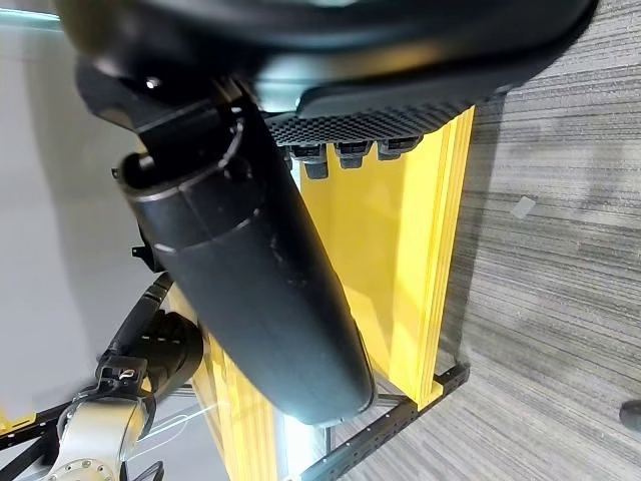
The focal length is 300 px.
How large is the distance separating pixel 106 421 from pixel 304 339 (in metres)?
0.324

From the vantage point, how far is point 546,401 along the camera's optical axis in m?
0.593

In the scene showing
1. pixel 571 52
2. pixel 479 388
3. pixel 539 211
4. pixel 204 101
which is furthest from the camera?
pixel 479 388

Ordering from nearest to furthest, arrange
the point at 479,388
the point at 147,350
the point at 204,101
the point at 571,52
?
the point at 204,101, the point at 147,350, the point at 571,52, the point at 479,388

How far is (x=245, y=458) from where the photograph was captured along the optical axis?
16.06 inches

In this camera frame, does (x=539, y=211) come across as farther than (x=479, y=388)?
No

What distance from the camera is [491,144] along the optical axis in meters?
0.584

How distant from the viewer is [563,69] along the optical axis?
472mm

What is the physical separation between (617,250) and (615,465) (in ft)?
1.264

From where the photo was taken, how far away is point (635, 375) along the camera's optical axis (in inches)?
18.59

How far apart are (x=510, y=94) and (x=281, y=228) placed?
2.130 feet

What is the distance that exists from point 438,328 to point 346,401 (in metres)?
0.550

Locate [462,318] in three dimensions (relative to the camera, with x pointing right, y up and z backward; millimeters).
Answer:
(338, -162, -712)

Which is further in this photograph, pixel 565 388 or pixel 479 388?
pixel 479 388

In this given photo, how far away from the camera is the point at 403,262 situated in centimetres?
58.4

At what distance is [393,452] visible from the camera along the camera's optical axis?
1036 millimetres

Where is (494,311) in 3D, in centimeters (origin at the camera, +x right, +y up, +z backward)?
(37.4, -13.2, -64.4)

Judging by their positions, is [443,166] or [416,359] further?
[416,359]

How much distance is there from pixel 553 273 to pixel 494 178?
0.666 ft

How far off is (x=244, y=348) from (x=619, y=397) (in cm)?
70.3

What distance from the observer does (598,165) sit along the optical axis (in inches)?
18.22

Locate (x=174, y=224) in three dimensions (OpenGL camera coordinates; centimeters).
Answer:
(-2.7, 0.5, -5.6)

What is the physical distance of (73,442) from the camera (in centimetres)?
27.1
